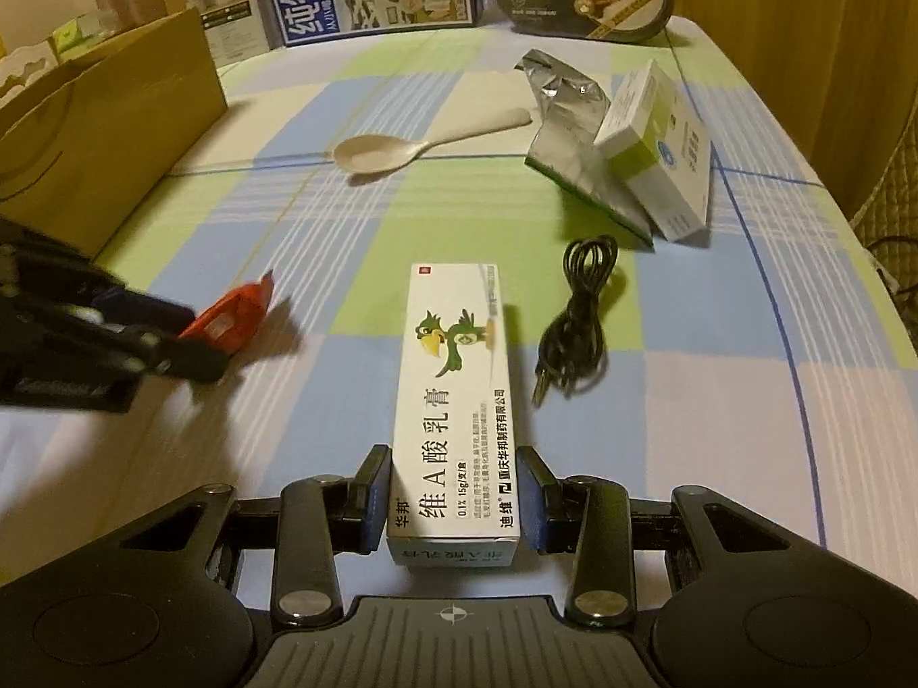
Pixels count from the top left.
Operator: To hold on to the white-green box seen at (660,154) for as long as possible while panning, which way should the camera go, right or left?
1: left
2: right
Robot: 2: right
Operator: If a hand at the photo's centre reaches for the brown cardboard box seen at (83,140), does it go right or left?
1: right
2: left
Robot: 2: left
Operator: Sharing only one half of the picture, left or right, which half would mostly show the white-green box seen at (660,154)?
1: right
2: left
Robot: 1: right
